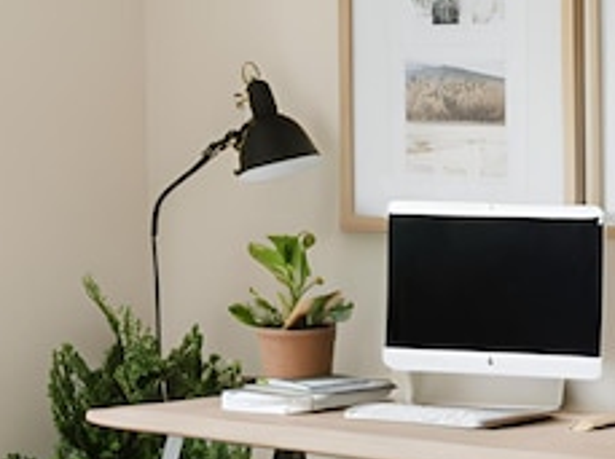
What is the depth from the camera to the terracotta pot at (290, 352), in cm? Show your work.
Edge pixels: (259, 354), (335, 350)
Actual size across the view ≈ 12.8 cm
Apparent size = √((335 − 259)² + (354 − 350)²) = 76 px
Focal length ≈ 2100 px
Distance from the camera = focal length × actual size / apparent size = 2100 × 12.8 / 76 = 353.7 cm
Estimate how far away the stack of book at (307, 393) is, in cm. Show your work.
Edge pixels: (219, 401), (393, 392)
Actual size across the view ≈ 28.3 cm
Apparent size = √((393 − 219)² + (401 − 392)²) = 174 px
Distance from the camera = focal length × actual size / apparent size = 2100 × 28.3 / 174 = 341.6 cm
